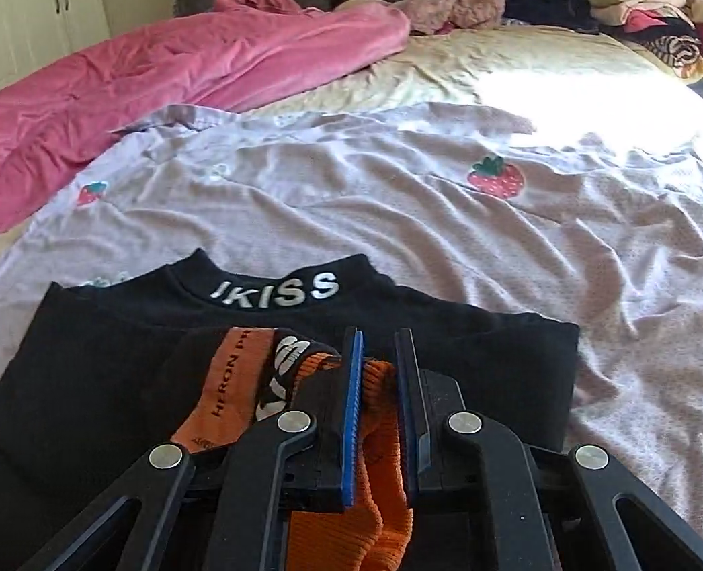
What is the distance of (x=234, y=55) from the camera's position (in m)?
0.762

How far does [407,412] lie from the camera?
83 millimetres

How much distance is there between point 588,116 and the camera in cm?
47.6

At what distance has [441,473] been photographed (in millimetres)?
69

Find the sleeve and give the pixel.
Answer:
[240, 390]

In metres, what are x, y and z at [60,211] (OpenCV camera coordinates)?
(-0.454, -0.100, 0.517)

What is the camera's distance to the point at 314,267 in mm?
280

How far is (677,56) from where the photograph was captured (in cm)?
92.2

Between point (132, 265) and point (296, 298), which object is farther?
point (132, 265)

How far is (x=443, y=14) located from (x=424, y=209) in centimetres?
129.2

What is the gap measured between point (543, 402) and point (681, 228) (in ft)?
0.758

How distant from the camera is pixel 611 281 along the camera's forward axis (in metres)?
0.237

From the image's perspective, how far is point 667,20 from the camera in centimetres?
92.1

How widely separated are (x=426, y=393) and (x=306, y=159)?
386 millimetres

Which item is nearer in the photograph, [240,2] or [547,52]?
[547,52]

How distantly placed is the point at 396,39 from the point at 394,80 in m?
0.274

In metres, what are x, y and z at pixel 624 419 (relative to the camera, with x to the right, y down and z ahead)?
(0.143, 0.077, 0.178)

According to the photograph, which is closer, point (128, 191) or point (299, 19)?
point (128, 191)
